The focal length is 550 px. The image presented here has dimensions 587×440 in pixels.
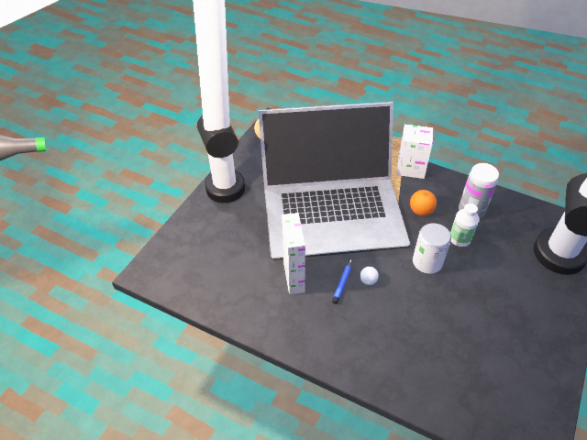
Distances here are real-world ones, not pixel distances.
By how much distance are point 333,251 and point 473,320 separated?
366 mm

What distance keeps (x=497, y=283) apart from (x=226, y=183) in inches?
28.58

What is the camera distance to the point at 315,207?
4.721ft

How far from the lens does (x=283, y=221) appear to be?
118.9 centimetres

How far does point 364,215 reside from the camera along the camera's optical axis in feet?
4.659

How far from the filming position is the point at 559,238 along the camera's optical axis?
4.176ft

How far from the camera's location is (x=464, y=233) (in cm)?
132.7

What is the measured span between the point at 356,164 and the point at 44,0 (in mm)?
822

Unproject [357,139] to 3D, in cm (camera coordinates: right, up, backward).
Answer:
(16.9, 21.3, -144.7)

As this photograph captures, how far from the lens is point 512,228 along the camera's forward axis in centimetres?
140.3

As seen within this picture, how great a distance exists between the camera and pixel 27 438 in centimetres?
191.1

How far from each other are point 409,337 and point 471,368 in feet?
0.478

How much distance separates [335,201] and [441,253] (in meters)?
0.333

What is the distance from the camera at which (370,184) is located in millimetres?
1493

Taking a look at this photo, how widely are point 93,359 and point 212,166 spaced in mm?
1099

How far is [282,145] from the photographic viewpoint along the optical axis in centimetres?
143.6

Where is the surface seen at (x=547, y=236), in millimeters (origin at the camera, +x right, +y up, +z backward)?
(634, -42, -1340)

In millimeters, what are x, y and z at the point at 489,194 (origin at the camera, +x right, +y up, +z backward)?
(489, 63, -1347)
